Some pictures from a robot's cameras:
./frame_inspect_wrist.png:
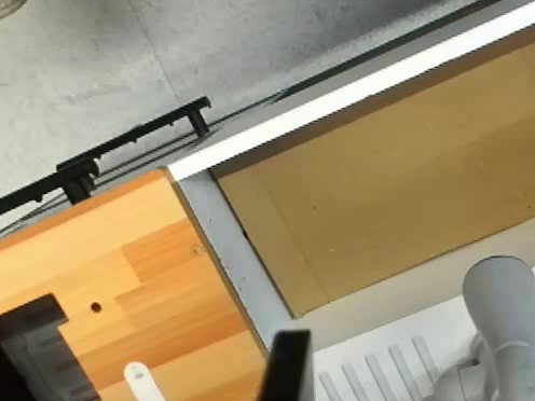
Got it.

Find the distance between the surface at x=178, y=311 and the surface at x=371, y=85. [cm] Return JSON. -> {"value_cm": 21.3}
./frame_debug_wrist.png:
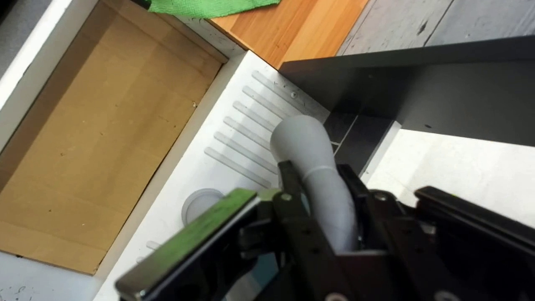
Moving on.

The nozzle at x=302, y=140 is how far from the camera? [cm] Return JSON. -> {"value_cm": 17.0}
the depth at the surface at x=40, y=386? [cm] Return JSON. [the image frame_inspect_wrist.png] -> {"value_cm": 63.3}
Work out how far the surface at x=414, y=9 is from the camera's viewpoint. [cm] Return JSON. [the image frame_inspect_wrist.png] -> {"value_cm": 104.3}
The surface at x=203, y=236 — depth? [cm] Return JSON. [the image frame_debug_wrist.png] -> {"value_cm": 10.0}
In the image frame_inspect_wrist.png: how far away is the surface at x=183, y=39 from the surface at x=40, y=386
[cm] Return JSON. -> {"value_cm": 61.3}
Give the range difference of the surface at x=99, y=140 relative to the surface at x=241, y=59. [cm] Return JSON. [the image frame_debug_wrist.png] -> {"value_cm": 5.9}
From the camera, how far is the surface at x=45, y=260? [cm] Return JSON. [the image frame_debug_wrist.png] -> {"value_cm": 37.5}
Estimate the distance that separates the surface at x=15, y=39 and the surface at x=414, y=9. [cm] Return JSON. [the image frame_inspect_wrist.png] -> {"value_cm": 54.6}
